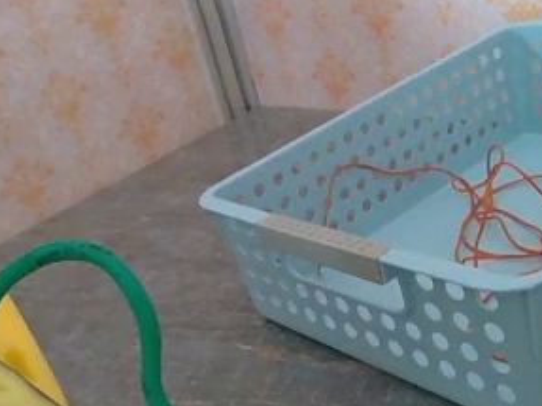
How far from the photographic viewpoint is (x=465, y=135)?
20.93 inches

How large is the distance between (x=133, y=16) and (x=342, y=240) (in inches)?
20.92

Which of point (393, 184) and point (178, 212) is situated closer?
point (393, 184)

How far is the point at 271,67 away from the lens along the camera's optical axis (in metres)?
0.810

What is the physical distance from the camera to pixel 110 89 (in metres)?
0.769

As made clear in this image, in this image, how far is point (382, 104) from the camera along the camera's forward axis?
1.580 feet

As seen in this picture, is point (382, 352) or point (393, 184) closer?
point (382, 352)

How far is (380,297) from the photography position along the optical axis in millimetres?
328

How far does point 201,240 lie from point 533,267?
0.250 metres

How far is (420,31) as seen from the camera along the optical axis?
2.106ft

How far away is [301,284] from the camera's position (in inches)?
14.70

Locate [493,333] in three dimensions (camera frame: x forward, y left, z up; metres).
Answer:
(0.280, -0.083, -0.049)

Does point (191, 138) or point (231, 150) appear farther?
point (191, 138)

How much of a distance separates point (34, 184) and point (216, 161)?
0.184 meters

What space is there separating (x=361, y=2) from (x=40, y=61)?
30.7 centimetres

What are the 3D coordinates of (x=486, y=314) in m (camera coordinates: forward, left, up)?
(0.277, -0.079, -0.042)

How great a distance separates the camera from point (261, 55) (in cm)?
81.6

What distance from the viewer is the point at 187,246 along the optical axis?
22.03 inches

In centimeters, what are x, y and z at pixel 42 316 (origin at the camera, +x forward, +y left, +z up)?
(52.1, 16.6, -8.2)

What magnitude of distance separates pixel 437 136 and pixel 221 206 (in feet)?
0.637

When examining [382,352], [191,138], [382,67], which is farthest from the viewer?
[191,138]

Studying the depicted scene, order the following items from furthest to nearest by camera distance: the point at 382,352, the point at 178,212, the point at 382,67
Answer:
the point at 382,67, the point at 178,212, the point at 382,352

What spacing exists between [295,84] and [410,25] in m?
0.173
